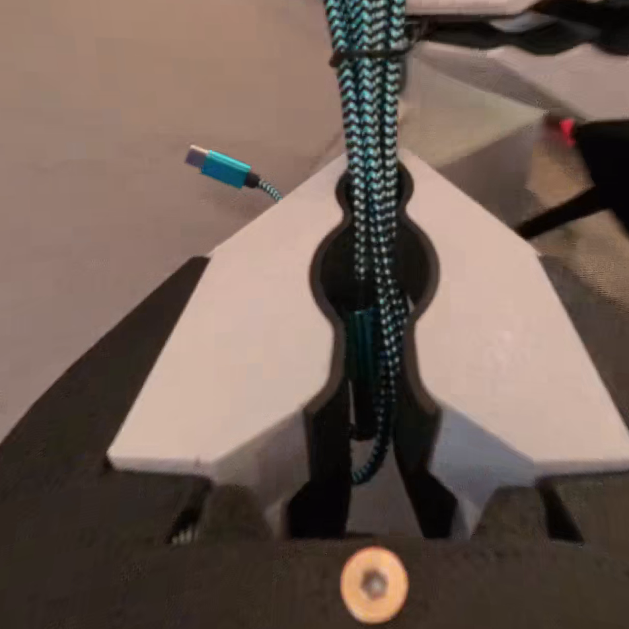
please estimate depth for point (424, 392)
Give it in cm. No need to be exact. 7
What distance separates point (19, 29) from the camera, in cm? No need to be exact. 22
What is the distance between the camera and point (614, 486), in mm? 62
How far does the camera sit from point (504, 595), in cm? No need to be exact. 5
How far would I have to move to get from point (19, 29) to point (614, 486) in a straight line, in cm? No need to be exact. 26
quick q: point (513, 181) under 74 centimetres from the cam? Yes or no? yes
